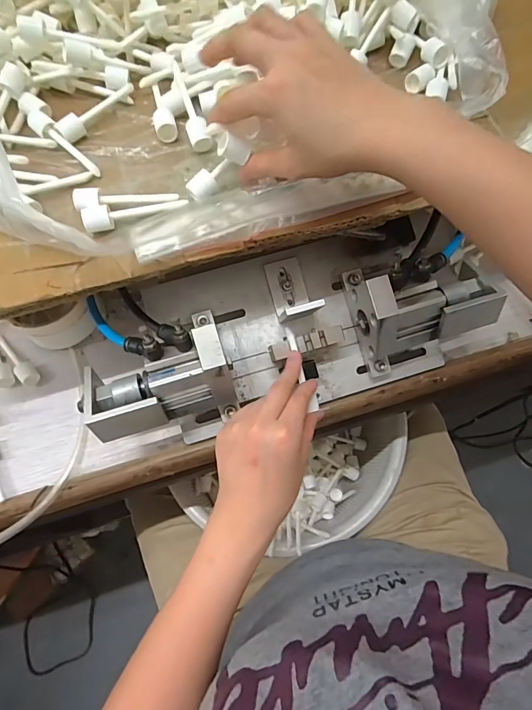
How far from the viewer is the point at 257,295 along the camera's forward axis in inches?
16.02

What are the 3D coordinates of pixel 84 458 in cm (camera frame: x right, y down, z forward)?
(-18.6, 10.6, 41.0)

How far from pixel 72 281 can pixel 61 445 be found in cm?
18.9

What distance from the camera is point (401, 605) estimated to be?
0.25 meters

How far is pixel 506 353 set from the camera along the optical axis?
17.20 inches

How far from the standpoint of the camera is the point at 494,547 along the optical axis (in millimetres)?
496

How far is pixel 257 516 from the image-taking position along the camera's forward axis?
297mm

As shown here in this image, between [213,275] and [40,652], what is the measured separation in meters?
1.09

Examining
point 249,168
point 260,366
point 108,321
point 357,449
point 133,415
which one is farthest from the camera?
point 357,449

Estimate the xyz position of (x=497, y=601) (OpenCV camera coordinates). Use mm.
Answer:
(129, 137, 222)

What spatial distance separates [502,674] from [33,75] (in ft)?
1.82

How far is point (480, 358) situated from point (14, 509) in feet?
1.63

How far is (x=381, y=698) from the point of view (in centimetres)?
19.1

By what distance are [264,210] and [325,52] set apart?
10.5 centimetres

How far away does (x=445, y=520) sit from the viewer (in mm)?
503

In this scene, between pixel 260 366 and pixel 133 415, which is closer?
pixel 133 415

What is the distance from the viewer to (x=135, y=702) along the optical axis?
0.27 m

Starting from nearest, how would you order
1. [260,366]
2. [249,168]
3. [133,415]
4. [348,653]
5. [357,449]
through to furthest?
[348,653]
[249,168]
[133,415]
[260,366]
[357,449]

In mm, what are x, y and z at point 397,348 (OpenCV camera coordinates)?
(125, -6, 379)

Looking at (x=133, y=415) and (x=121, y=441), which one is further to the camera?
(x=121, y=441)

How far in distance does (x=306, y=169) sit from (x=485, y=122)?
0.22 meters

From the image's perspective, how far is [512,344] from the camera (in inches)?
17.36

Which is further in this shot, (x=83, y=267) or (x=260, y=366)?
(x=260, y=366)
